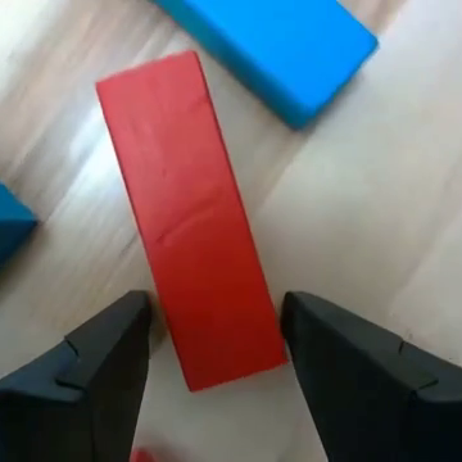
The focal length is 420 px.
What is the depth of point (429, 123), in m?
0.11
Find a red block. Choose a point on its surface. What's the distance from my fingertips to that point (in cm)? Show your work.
Where the fingertips would meet: pixel (214, 307), depth ≈ 11.0 cm
Red block: pixel (191, 214), depth ≈ 8.8 cm
Forward = object depth - fingertip depth = 8.8 - 11.0 = -2.2 cm
Right of the fingertips ≈ -0.7 cm
Down from the fingertips ≈ -2.3 cm
Distance = sqrt(forward^2 + right^2 + down^2) = sqrt((-2.2)^2 + (-0.7)^2 + (-2.3)^2) = 3.3 cm
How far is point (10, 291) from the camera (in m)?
0.11
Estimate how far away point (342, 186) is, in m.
0.11
